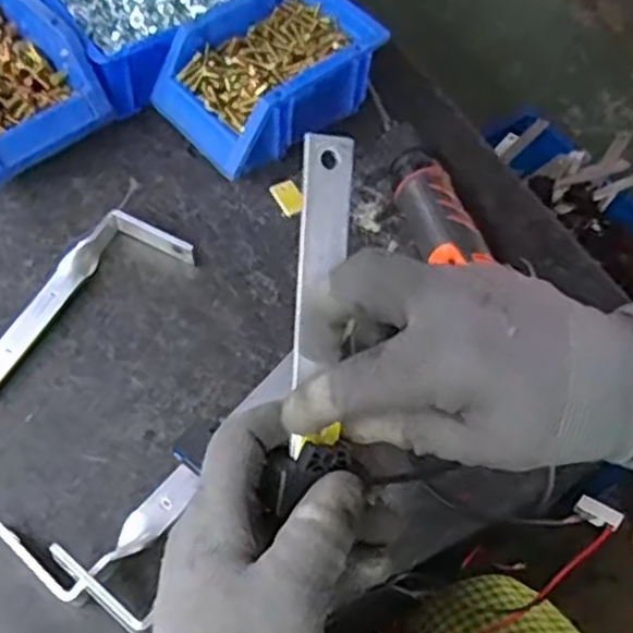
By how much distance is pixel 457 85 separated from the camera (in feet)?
6.526

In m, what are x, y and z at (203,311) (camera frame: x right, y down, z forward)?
(-0.078, -0.004, 0.516)

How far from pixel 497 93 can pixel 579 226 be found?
3.056 feet

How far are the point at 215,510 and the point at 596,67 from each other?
1.877 m

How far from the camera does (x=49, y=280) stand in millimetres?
514

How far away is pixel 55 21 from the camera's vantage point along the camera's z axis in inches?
21.75

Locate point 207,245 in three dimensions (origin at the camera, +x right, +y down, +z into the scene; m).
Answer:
(-0.079, -0.051, 0.549)

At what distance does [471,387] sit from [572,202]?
3.145 feet

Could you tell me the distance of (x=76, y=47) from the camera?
1.801 feet

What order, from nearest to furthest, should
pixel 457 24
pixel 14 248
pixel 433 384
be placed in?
pixel 433 384 → pixel 14 248 → pixel 457 24

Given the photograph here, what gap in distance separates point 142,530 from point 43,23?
38.7 centimetres

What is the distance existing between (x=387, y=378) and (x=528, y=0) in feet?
6.401

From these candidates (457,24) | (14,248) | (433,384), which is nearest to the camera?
(433,384)

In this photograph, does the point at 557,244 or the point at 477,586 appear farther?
the point at 477,586

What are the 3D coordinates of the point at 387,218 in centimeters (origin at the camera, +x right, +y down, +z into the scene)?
(5.2, -7.3, 57.3)

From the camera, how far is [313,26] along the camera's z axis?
0.591m

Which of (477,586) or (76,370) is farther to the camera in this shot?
(477,586)

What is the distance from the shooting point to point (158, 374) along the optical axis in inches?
19.31

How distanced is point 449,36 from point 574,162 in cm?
91.3

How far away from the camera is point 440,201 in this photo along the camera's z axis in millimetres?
534

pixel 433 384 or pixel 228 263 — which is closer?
pixel 433 384

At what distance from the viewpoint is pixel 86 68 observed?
556mm

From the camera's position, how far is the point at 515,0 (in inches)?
77.73
